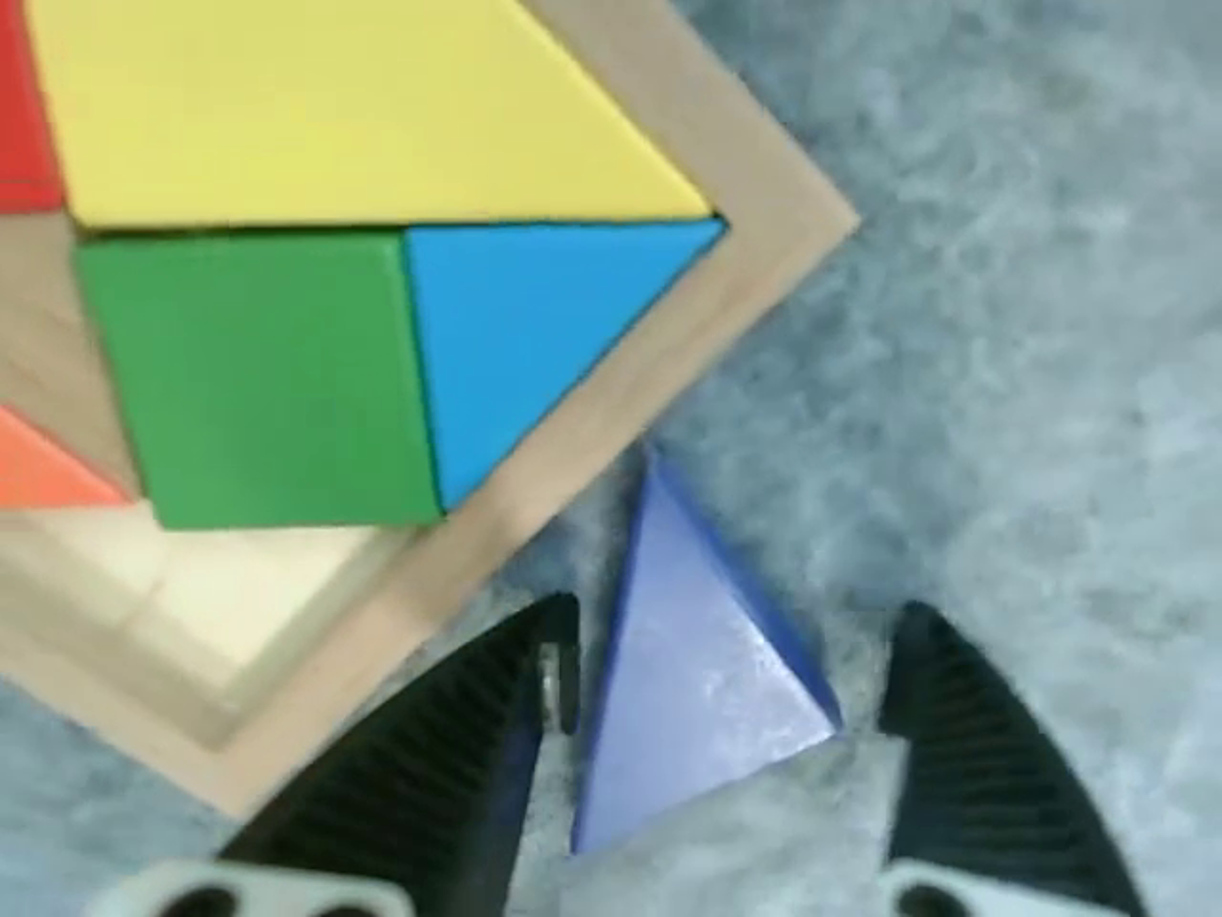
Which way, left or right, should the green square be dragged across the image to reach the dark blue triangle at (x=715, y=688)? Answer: Right.
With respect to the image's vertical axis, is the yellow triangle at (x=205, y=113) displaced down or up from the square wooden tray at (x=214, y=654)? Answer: Up.
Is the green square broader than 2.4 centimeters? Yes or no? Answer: Yes.
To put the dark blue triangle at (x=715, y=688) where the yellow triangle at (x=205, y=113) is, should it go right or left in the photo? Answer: Left.
